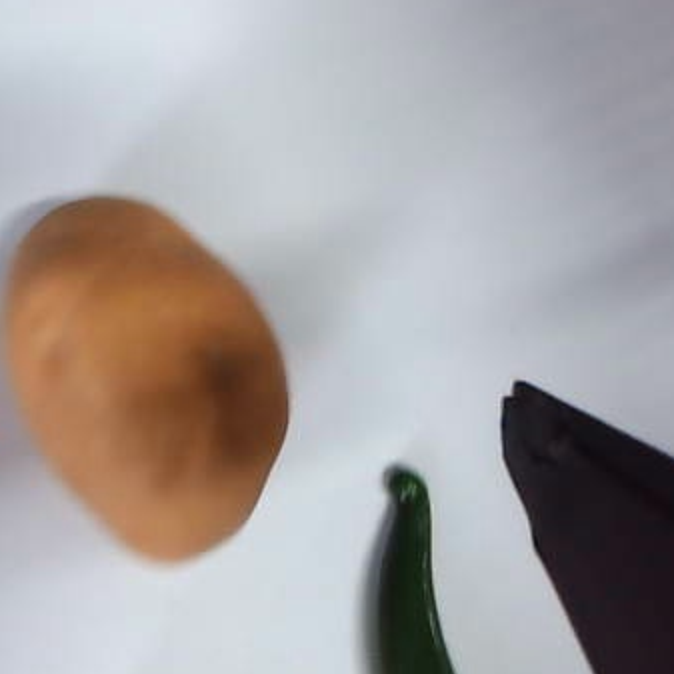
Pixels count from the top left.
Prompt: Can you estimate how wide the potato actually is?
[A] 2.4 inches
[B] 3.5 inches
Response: B

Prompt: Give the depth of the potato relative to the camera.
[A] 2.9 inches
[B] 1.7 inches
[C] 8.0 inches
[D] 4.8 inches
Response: C

